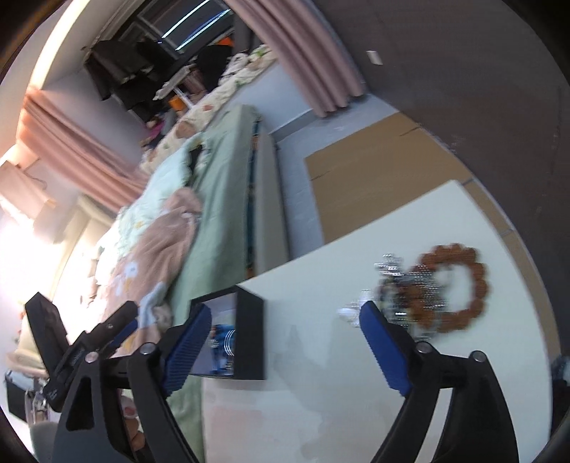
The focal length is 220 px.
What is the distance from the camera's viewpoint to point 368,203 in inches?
33.84

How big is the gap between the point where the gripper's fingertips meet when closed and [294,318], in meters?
0.154

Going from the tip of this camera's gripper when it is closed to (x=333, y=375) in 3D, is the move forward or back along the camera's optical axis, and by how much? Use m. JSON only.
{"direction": "forward", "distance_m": 0.074}

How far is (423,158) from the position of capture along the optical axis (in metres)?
0.779

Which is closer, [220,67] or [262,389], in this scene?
[262,389]

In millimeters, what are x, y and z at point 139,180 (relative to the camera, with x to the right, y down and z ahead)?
(-1386, -613, 1699)

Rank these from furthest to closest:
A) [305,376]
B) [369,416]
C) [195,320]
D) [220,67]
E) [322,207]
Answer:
[220,67], [322,207], [305,376], [369,416], [195,320]

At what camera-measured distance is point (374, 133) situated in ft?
3.468

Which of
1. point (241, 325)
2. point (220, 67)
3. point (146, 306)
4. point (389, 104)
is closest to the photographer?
point (241, 325)

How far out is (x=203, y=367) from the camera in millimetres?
277

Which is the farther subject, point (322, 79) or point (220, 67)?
point (220, 67)

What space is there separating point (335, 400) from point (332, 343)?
0.067 meters

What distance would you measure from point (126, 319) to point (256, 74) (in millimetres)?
1652

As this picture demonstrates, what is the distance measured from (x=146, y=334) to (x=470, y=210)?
0.605 m

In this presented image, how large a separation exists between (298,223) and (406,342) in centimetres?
98.4

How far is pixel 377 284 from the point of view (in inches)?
8.97

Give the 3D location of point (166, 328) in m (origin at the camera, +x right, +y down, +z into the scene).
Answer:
(-0.259, 0.184, 0.405)

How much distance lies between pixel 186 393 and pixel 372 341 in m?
0.375

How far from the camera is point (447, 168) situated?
2.237 feet

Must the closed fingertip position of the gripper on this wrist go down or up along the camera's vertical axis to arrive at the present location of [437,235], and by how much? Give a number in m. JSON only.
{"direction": "up", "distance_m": 0.046}

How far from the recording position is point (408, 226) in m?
0.236

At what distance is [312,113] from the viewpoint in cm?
147.5

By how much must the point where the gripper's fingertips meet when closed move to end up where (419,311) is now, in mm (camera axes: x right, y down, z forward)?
(126, 27, 41)

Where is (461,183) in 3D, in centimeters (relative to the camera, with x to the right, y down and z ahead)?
(68.2, -23.2, 61.8)

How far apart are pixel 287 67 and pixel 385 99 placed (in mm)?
667

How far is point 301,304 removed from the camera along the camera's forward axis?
275 mm

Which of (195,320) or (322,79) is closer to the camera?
(195,320)
